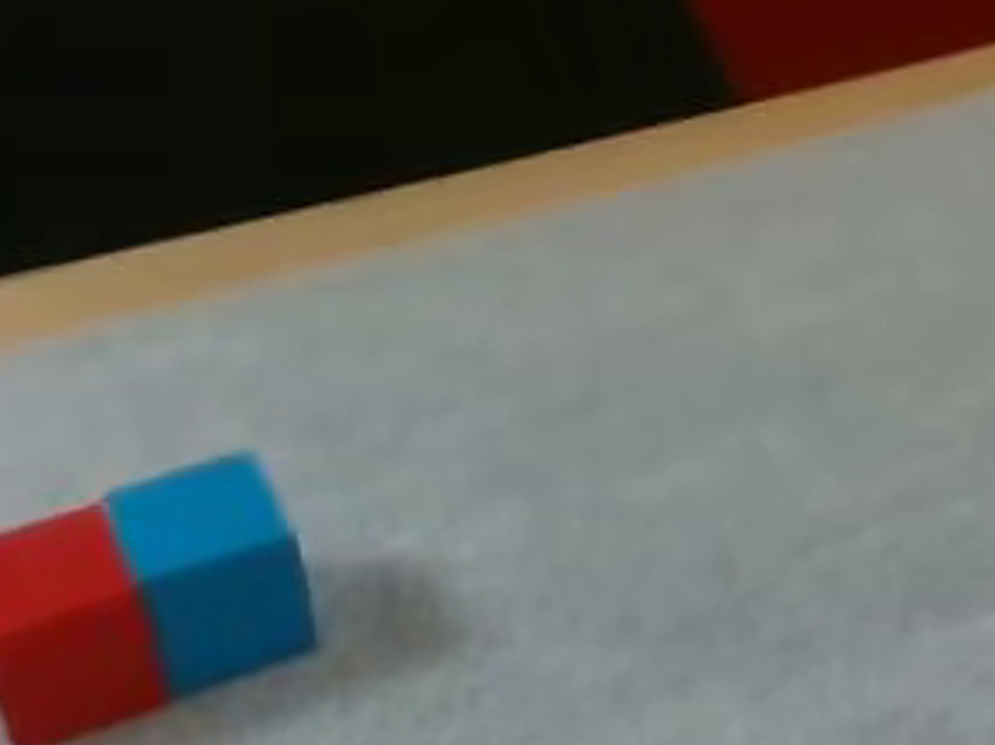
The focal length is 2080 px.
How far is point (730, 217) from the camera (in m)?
0.674
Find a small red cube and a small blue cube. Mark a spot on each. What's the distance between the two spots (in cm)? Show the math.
Small red cube: at (63, 630), depth ≈ 47.8 cm
Small blue cube: at (213, 555), depth ≈ 48.9 cm
Offset in the image plane ≈ 3.6 cm
Depth offset = 48.9 - 47.8 = 1.1 cm
Distance = sqrt(offset in the image plane^2 + depth offset^2) = sqrt(3.6^2 + 1.1^2) = 3.8 cm
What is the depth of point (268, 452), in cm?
58.5
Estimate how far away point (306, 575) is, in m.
0.504
